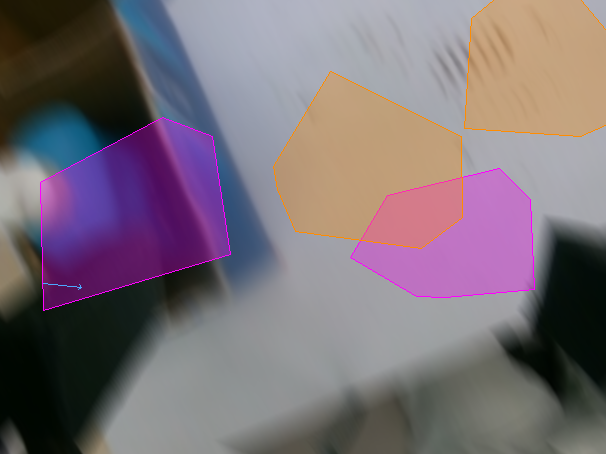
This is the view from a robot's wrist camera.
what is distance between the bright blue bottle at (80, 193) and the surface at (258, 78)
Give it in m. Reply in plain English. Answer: It comes to 0.217 m.
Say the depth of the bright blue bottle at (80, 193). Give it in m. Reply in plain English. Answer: Depth: 0.196 m.
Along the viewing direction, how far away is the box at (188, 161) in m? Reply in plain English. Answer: 0.221 m, roughly.
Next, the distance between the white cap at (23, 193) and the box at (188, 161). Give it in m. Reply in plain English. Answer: Best guess: 0.077 m.
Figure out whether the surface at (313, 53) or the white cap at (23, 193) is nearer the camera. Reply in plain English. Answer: The white cap at (23, 193) is nearer.
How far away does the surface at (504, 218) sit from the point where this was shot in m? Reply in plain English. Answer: 0.358 m or so.
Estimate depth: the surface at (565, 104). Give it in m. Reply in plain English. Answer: 0.353 m, roughly.
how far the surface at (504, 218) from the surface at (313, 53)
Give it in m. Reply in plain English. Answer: Straight line: 0.222 m.
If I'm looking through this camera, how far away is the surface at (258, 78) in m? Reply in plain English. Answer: Around 0.366 m.
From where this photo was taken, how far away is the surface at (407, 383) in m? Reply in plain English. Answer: That's 0.512 m.
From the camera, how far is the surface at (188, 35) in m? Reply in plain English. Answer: 0.369 m or so.
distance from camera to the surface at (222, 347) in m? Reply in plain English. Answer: I'd estimate 0.374 m.
